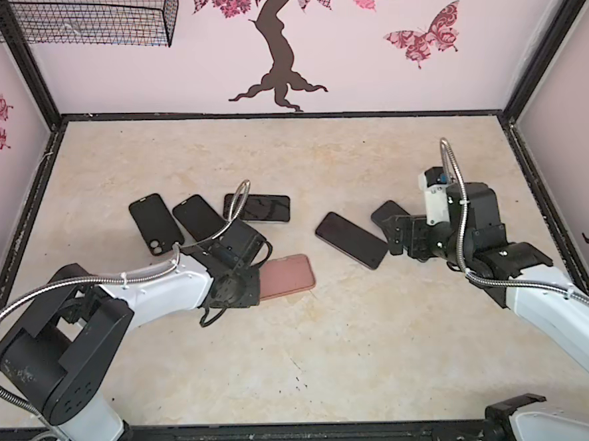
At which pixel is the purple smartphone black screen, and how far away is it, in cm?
(354, 239), 101.7 cm
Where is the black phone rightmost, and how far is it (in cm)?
(388, 210), 105.3 cm
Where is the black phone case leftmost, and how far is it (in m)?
(152, 219), 1.035 m
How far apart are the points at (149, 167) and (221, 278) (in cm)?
54.8
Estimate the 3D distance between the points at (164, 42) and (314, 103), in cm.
48.0
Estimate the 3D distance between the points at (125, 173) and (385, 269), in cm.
61.9
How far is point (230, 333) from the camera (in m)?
0.882
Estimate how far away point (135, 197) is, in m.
1.069
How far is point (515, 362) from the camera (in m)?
0.851
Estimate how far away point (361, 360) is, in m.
0.854
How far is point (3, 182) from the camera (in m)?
1.014
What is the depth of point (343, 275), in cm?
95.7
